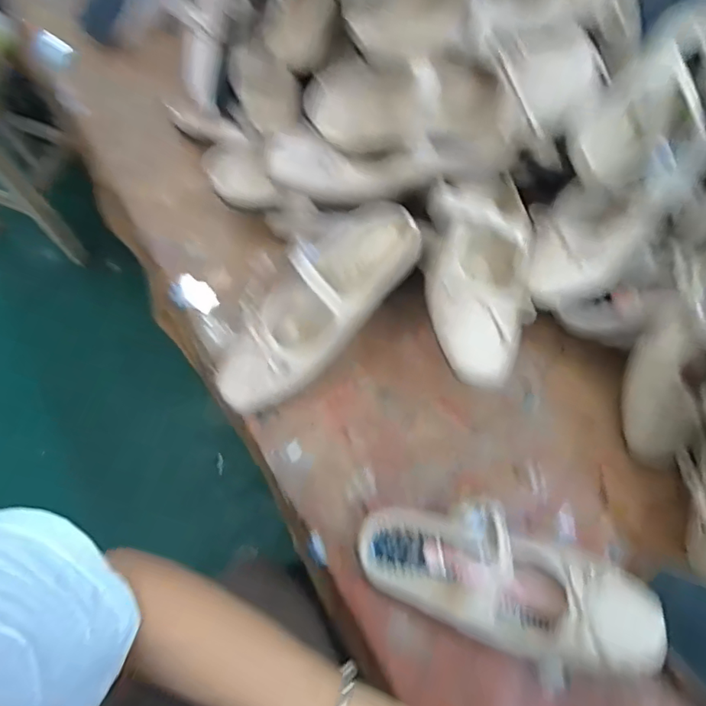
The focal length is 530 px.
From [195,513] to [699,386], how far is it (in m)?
1.023

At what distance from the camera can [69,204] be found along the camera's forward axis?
1.307 meters

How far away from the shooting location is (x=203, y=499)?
1.177 meters

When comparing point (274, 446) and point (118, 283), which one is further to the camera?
point (118, 283)

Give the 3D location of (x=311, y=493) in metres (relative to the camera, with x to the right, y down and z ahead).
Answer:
(-0.038, 0.130, 0.491)

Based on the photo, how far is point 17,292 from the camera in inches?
54.62

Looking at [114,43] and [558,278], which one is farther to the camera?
[114,43]

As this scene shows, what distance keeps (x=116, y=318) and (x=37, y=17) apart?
854mm

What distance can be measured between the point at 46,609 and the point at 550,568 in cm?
34.7

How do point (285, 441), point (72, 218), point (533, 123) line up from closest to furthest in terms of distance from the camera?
point (533, 123)
point (285, 441)
point (72, 218)

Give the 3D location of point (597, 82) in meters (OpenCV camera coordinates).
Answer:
(0.204, -0.226, 0.445)

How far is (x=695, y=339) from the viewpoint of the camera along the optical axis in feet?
1.417

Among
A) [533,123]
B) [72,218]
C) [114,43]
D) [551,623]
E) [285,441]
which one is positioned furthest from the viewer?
[72,218]

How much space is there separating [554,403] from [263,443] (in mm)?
281

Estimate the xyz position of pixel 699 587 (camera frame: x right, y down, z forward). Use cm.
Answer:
(27.7, 18.7, 42.6)

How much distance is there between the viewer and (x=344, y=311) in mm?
491

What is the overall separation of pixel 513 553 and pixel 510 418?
0.129m

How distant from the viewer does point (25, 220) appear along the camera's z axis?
4.276 ft

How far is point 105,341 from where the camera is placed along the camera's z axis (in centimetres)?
147.9

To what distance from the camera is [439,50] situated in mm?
450

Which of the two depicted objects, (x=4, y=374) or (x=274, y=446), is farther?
(x=4, y=374)

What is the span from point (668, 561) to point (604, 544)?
5.1 cm

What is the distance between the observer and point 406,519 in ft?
1.545
